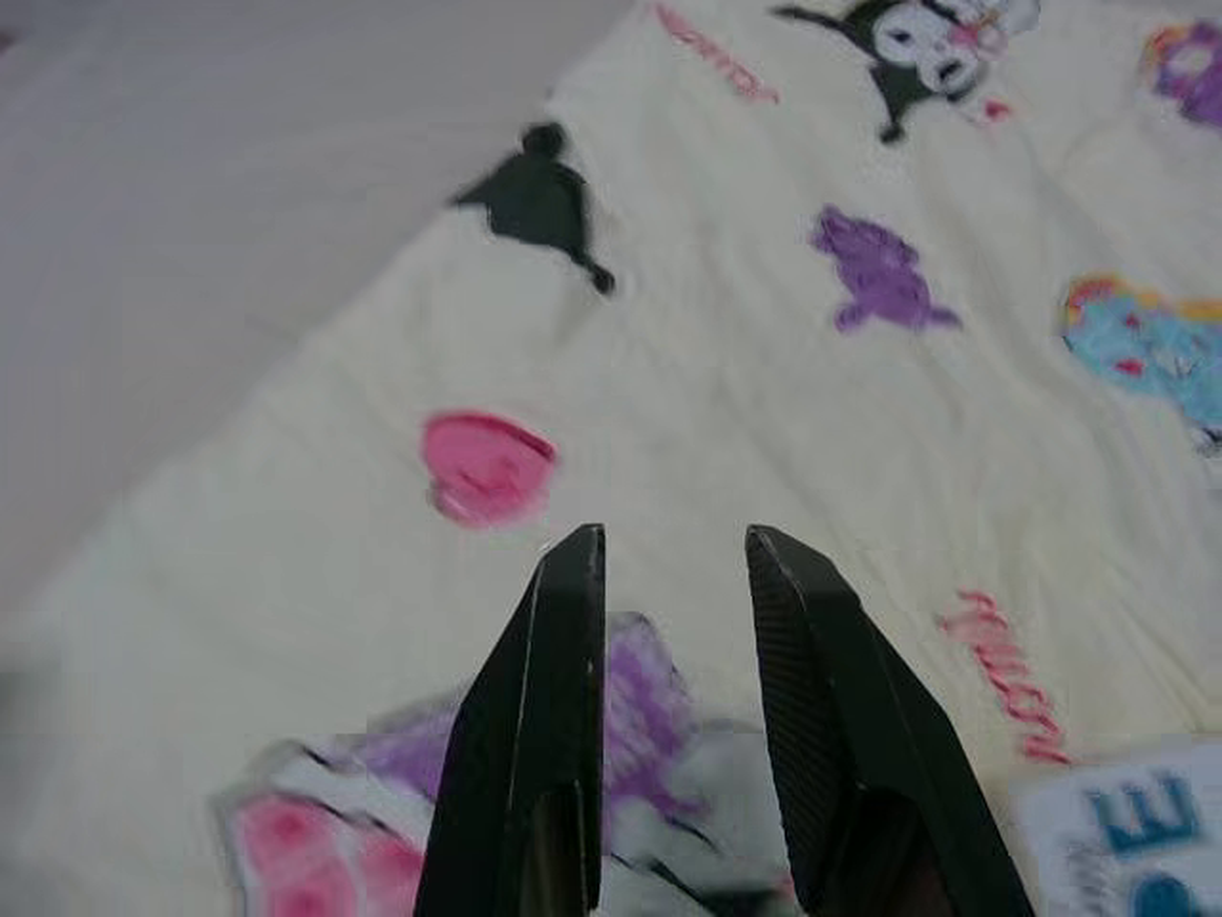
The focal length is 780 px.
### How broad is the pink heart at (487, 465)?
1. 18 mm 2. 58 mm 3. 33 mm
2

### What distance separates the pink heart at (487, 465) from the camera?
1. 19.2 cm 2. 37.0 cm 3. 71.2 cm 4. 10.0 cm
2

